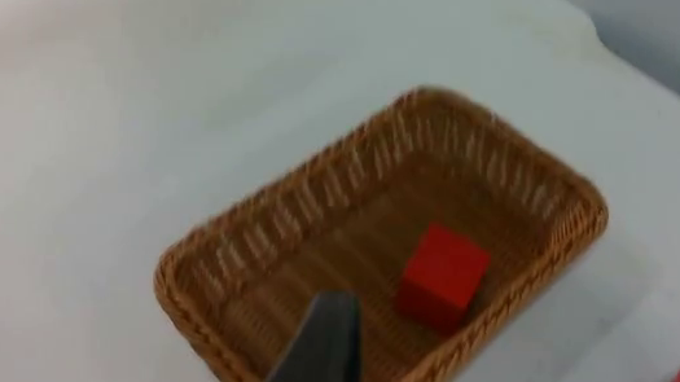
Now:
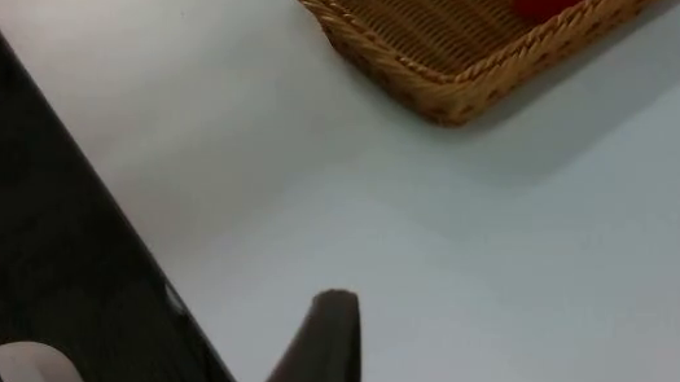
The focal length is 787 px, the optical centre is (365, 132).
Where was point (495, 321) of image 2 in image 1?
out of view
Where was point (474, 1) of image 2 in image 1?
[358, 289]
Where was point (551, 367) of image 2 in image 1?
out of view
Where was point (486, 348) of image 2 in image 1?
out of view
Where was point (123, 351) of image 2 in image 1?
out of view
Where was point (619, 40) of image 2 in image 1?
[498, 333]
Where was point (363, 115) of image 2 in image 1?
out of view
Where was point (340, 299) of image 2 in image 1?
on the gripper
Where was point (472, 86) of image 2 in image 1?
out of view
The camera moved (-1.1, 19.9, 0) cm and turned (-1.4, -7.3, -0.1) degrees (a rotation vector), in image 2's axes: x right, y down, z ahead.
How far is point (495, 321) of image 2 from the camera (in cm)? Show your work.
Match in image 1: out of view, so can't triangulate
Depth by eye ≈ 41.9 cm
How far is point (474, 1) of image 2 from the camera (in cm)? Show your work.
Match in image 1: (358, 289)
Lens distortion: small
Without the rotation = (358, 289) rotated by (1.4, 7.3, 0.1) degrees = (458, 270)
Shift in y = 270 − 1 = 269 px
Pixels from centre = 270 − 132 = 138 px
Depth = (focal length × move down − pixels from centre × move ahead) ÷ shift = (787 × 19.9 − 138 × 0) ÷ 269 = (15661.3 − 0) ÷ 269 = 15661.3 ÷ 269 = 58.2 cm
